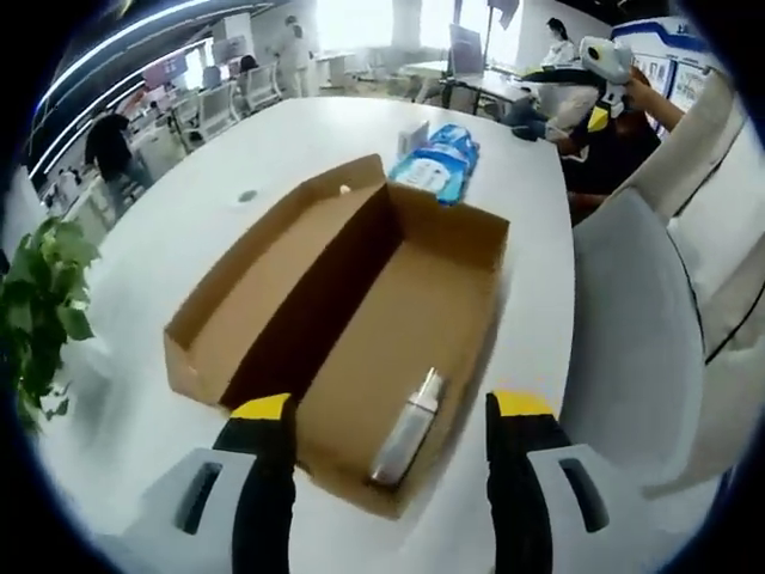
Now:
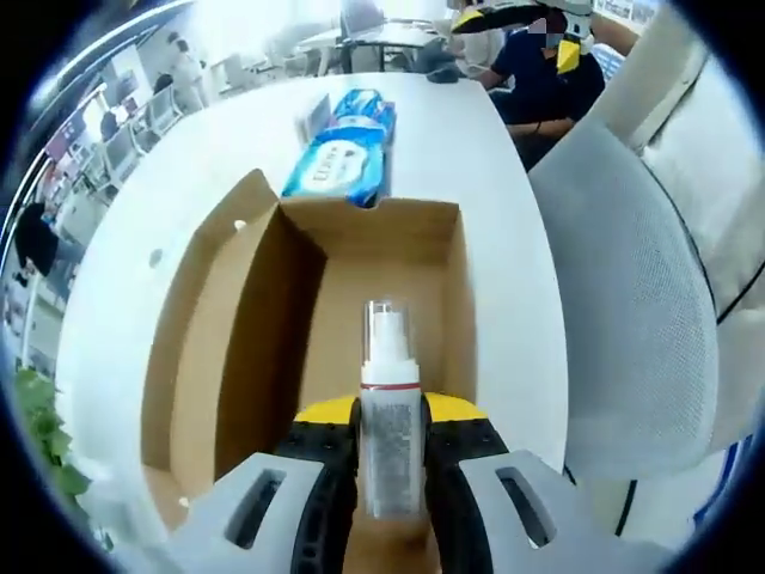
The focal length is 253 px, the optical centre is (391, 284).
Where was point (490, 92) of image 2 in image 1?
[563, 157]
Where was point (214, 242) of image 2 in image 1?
[315, 195]
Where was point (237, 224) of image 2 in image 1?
[342, 188]
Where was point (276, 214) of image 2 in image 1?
[381, 189]
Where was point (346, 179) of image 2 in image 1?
[431, 188]
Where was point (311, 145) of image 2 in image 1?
[409, 156]
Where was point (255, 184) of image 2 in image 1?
[371, 163]
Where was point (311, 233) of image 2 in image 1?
[400, 213]
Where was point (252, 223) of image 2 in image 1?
[357, 190]
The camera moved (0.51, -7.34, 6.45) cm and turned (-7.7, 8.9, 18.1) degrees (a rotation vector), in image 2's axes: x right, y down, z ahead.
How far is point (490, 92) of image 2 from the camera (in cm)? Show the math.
Match in image 1: (563, 157)
Lens distortion: too large to triangulate
Depth by eye ≈ 93.0 cm
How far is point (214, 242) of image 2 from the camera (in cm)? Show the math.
Match in image 1: (315, 195)
Lens distortion: too large to triangulate
Depth by eye ≈ 25.1 cm
